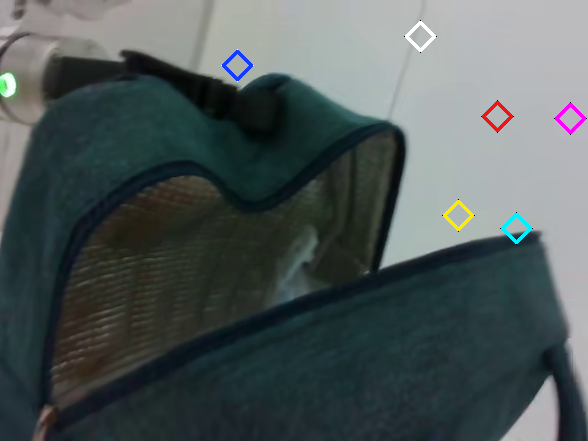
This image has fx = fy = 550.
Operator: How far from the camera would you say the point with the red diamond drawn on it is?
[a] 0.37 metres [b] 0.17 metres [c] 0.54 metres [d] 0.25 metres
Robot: c
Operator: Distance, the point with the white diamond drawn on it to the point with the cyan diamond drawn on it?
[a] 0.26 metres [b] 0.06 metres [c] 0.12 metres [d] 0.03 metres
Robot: a
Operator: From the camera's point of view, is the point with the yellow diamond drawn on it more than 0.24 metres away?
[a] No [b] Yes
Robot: b
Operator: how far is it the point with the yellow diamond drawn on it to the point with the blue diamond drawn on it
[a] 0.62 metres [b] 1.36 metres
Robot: a
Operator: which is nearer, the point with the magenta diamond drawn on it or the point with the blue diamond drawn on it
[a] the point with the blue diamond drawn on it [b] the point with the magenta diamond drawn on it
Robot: b
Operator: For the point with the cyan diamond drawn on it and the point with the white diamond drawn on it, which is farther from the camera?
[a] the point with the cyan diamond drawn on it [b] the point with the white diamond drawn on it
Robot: b
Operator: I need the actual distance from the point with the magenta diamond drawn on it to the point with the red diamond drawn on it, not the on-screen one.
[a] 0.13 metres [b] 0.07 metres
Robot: b
